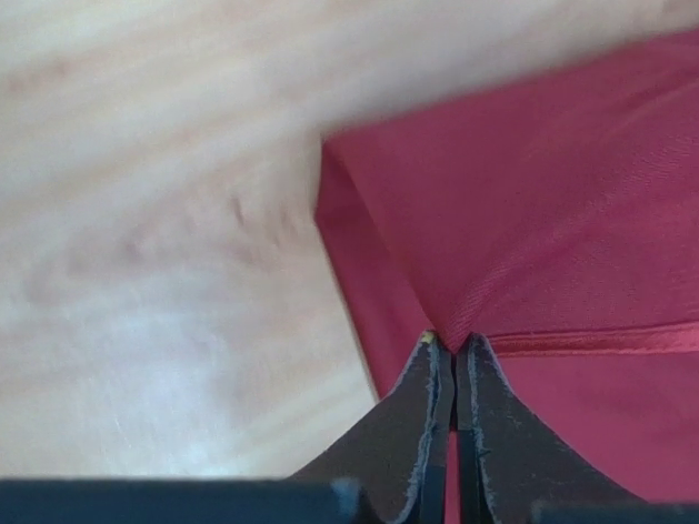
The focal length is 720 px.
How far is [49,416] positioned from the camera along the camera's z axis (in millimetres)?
280

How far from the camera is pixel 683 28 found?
0.946 feet

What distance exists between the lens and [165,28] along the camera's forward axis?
27.0 centimetres

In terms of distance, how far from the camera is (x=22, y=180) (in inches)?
10.66

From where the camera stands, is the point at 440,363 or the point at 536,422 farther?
the point at 440,363

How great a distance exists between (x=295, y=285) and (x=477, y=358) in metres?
0.165

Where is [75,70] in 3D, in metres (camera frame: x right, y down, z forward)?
(-0.094, -0.067, 0.269)

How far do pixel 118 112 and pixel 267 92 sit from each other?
0.052m

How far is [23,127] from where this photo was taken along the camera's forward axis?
26.9 centimetres

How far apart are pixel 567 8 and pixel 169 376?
21.3 centimetres

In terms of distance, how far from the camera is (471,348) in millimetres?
132

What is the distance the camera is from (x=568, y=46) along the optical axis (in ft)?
0.934

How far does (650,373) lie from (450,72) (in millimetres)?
155

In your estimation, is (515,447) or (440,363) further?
(440,363)

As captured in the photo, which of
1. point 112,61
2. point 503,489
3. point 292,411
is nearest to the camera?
point 503,489

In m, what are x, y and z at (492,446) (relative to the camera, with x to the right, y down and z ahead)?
(0.018, 0.023, 0.087)

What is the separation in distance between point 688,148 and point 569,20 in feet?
0.395

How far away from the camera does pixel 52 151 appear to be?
27.1cm

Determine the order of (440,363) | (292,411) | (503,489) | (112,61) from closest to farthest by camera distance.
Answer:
(503,489) < (440,363) < (112,61) < (292,411)

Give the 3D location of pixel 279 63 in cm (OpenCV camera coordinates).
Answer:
(-2.5, -7.4, 27.5)

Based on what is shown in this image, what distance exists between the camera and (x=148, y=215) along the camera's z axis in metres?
0.276

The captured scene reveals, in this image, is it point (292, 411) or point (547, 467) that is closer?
point (547, 467)

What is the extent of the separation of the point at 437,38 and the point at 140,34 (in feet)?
0.355
